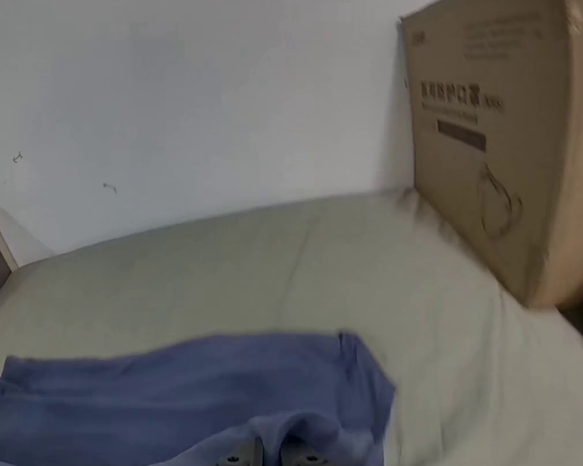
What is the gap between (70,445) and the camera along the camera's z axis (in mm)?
264

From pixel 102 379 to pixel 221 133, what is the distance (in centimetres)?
70.3

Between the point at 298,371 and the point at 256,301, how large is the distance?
0.676 feet

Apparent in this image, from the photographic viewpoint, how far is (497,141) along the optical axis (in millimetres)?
465

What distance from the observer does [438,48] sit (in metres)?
0.598

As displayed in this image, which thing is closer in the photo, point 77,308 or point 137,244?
point 77,308

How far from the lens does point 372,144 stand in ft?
2.961

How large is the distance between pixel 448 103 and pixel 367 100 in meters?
0.272

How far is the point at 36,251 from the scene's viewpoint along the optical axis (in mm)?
1023

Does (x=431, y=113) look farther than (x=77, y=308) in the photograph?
Yes

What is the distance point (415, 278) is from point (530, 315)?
202 millimetres

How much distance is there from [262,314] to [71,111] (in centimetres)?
87.0

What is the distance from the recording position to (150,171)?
92.4cm

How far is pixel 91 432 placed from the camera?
0.284 meters

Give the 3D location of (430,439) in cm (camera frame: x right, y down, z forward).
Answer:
(14.6, 20.2, 26.7)

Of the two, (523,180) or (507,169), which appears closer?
(523,180)

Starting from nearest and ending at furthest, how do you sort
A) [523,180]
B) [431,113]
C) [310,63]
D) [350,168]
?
1. [523,180]
2. [431,113]
3. [310,63]
4. [350,168]

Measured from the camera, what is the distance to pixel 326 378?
1.065 ft

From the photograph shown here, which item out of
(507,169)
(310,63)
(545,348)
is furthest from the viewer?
(310,63)

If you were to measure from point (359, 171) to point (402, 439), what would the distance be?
2.529 feet

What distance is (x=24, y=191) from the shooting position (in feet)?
3.025

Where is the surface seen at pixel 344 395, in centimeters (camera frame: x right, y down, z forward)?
(5.6, 16.3, 30.1)

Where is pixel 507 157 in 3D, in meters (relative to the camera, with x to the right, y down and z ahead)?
(0.336, -0.133, 0.443)
